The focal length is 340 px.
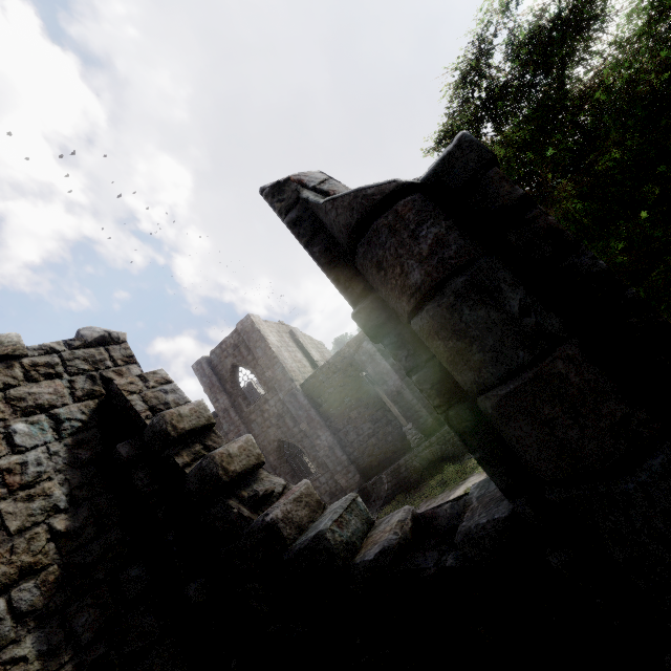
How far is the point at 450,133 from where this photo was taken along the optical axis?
5.58 m

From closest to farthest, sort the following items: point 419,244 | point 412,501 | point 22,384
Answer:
1. point 419,244
2. point 22,384
3. point 412,501

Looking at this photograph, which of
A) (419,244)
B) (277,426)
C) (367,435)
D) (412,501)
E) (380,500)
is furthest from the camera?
(277,426)

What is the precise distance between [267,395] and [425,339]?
819 inches

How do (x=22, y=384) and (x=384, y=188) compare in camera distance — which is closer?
(x=384, y=188)

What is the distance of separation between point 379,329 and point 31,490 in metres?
4.72

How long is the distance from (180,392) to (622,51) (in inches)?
267

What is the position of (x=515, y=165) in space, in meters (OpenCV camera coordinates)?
(2.52, -2.39, 4.70)

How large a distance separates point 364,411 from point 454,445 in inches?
216

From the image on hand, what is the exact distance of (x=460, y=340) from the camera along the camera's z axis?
190 cm

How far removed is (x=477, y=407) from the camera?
220cm

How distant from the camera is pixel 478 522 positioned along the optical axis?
99.9 inches

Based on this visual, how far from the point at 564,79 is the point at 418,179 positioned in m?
3.72

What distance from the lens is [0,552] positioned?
11.8 feet

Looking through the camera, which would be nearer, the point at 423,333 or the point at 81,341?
the point at 423,333

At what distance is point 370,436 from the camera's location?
19.5 meters

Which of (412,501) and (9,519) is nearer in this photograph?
(9,519)

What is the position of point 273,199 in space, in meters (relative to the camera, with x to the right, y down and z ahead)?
(-0.53, -1.16, 2.86)

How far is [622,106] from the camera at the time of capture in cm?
368

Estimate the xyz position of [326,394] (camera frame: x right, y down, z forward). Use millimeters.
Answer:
(-547, 3639, 20609)

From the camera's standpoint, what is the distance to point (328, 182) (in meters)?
2.70

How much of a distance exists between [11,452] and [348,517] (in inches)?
167

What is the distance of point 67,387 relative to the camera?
5.06 meters
